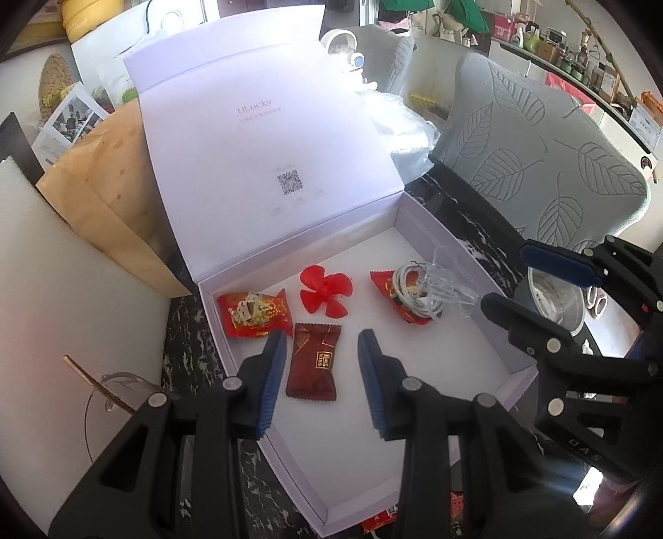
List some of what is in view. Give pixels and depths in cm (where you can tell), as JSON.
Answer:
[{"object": "red candy", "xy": [254, 313], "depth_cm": 21.1}, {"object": "dark brown candy", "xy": [313, 362], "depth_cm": 20.2}, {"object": "open white box", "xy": [423, 232], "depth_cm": 24.9}, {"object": "red propeller", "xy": [325, 290], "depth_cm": 22.3}, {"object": "brown paper bag", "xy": [108, 187]}, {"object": "white cable coil", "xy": [408, 286]}]

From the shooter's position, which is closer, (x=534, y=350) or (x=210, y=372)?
(x=534, y=350)

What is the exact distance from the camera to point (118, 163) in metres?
0.164

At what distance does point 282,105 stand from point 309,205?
0.358 ft

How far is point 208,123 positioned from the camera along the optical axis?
0.643 ft

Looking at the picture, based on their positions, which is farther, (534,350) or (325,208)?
(325,208)

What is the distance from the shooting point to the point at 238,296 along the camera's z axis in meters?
0.214

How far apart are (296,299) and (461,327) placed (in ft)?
0.553

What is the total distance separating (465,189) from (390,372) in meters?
0.358

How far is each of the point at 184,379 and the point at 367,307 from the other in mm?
197

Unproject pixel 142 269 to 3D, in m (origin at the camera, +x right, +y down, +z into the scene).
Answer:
(-0.178, 0.003, 0.205)

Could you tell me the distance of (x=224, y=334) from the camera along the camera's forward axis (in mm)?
195

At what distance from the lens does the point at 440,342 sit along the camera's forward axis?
0.216 meters

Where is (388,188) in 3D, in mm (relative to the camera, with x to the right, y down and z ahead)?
(67, -78, 243)

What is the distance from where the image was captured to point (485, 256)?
0.884 feet

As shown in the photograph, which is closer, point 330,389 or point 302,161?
point 330,389

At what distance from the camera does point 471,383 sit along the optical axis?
192 mm

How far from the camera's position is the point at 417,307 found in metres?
0.197
